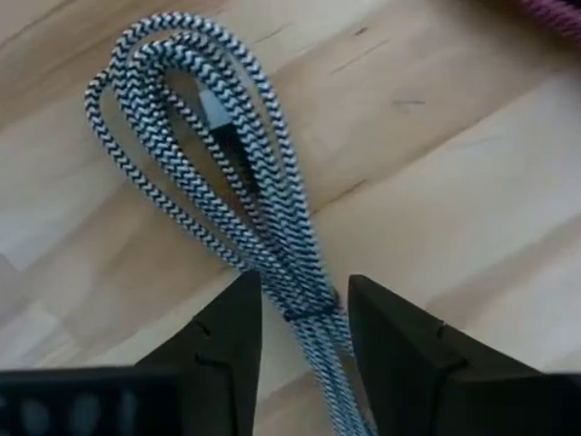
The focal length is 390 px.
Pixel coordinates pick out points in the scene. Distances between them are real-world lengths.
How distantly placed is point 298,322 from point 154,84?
77 millimetres

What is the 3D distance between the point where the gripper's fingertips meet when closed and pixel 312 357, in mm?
25

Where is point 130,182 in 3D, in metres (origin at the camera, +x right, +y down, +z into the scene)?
(-0.046, -0.010, 0.110)

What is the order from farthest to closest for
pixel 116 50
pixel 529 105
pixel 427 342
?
1. pixel 529 105
2. pixel 116 50
3. pixel 427 342

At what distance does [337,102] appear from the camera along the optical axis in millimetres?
112

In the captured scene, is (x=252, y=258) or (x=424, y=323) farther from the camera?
(x=252, y=258)

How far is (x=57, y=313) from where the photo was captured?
0.121m

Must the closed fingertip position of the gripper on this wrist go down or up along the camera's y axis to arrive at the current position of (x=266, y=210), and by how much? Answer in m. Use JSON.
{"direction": "up", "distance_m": 0.022}

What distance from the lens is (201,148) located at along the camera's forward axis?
10.7 centimetres

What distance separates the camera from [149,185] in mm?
107

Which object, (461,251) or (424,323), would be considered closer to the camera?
(424,323)

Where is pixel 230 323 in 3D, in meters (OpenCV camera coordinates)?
(-0.012, 0.020, 0.074)

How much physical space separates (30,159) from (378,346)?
10.5 cm

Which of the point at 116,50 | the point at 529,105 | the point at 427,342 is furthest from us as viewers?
the point at 529,105

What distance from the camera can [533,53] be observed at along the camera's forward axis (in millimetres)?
113

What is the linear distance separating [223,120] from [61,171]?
0.050m

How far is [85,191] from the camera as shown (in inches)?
4.36

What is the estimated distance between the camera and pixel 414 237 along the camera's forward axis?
12.5 cm

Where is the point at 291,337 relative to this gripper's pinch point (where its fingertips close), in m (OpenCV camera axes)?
(-0.005, 0.018, 0.017)

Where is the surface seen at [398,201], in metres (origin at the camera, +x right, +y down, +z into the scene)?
(0.033, -0.005, 0.121)

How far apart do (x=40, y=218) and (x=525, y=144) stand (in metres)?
0.146

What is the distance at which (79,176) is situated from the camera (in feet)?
0.359

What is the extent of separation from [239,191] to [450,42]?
7.2 cm

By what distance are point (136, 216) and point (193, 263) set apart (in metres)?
0.022

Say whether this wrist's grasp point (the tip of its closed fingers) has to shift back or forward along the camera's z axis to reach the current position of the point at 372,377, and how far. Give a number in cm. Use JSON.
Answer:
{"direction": "back", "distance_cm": 2.0}

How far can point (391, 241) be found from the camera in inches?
4.90

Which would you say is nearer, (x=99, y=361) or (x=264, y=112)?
(x=264, y=112)
